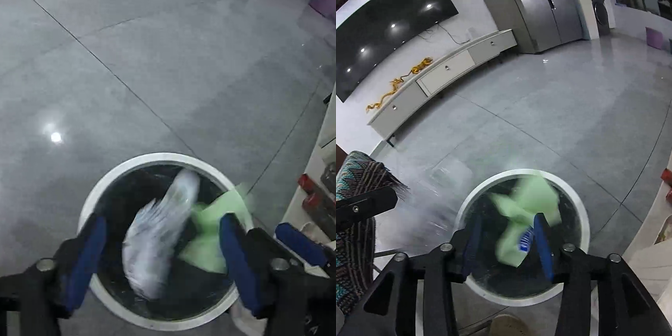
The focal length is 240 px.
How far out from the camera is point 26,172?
1.732ft

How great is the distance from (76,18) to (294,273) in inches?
42.27

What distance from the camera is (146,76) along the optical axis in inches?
29.99

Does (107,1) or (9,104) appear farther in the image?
(107,1)

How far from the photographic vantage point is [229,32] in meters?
1.055

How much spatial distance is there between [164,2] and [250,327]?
1332mm

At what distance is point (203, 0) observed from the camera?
1.158 m

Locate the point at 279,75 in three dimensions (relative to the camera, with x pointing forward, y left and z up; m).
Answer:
(1.013, -0.542, 0.436)

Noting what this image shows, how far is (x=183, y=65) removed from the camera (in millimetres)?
837

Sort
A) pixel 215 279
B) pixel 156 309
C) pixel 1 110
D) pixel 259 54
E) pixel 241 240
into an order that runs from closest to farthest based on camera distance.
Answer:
pixel 241 240 → pixel 156 309 → pixel 215 279 → pixel 1 110 → pixel 259 54

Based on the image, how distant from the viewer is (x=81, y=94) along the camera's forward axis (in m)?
0.663

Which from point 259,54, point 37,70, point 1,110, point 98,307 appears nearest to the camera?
point 98,307

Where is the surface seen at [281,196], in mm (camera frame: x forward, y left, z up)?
(716, -365, -95)

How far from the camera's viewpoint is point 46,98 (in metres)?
0.626

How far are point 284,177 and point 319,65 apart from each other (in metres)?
1.063

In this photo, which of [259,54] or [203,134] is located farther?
[259,54]

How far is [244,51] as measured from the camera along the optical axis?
1007mm

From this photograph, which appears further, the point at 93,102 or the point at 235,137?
the point at 235,137

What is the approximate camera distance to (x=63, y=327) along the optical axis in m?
0.411

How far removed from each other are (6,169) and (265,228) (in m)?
0.728

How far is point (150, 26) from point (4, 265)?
39.11 inches

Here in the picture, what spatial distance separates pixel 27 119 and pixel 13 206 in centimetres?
24.8

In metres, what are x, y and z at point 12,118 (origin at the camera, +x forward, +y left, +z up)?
(0.571, 0.440, 0.135)
